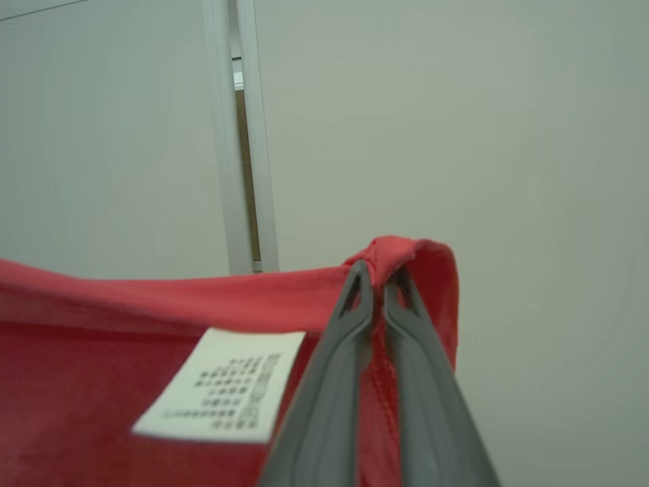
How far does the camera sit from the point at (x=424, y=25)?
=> I'd say 54.2 cm.
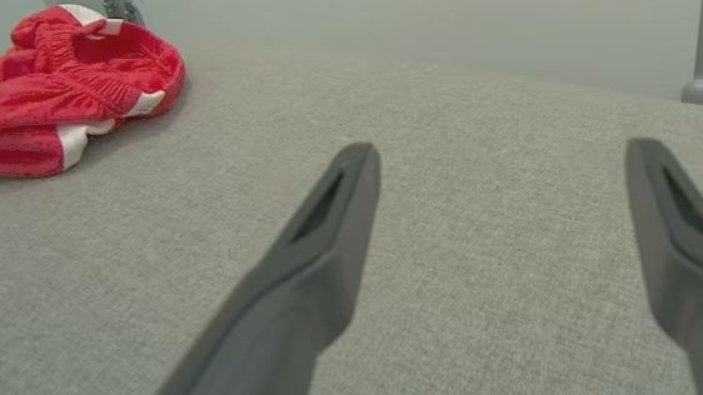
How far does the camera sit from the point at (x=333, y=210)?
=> I'd say 9.3 cm.
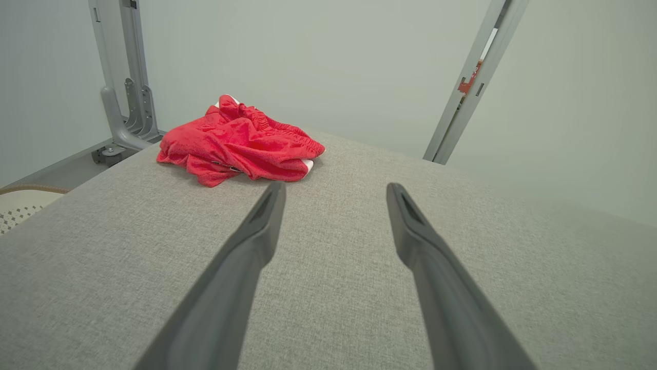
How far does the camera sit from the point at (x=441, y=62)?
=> I'd say 64.9 cm.
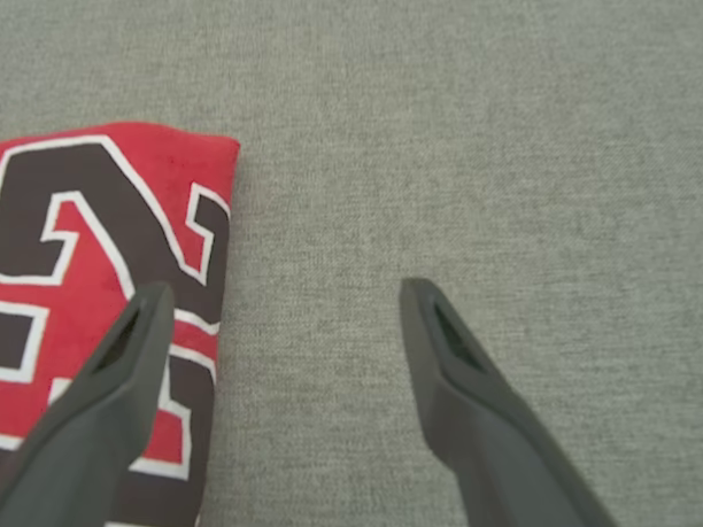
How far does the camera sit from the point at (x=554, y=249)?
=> I'd say 17.1 cm.
